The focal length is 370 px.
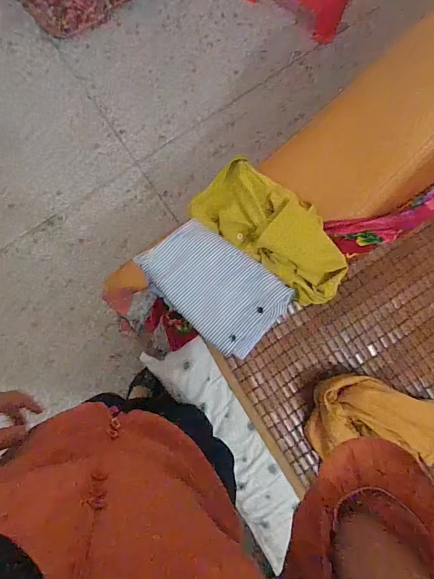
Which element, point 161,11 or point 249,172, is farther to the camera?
point 161,11

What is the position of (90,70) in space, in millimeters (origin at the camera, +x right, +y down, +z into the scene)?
(-444, -765, 1282)

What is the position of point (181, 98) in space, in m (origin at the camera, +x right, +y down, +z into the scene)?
(-0.124, -0.659, 1.264)

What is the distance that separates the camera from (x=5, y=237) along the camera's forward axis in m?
1.207

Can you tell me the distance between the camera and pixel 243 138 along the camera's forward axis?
4.191ft

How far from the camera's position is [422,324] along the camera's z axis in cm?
79.4

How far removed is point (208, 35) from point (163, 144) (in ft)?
1.442

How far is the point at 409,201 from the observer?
764mm

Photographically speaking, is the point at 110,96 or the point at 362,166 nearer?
the point at 362,166

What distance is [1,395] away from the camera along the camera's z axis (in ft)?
1.259

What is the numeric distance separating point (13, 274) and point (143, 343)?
2.182 feet

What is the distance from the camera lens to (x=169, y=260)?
72.3 centimetres

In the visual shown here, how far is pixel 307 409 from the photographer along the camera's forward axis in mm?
770

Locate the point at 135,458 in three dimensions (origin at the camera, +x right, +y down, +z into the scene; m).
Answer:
(-0.078, 0.162, 0.350)

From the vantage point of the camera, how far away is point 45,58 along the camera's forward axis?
127.6 cm

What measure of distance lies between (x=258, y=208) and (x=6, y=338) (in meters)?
0.940

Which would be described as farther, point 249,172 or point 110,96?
point 110,96

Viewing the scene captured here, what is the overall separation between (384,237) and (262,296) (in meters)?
0.285

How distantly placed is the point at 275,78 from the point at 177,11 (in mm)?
434

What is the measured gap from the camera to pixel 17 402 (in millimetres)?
401

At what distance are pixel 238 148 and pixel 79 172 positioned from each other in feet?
1.793
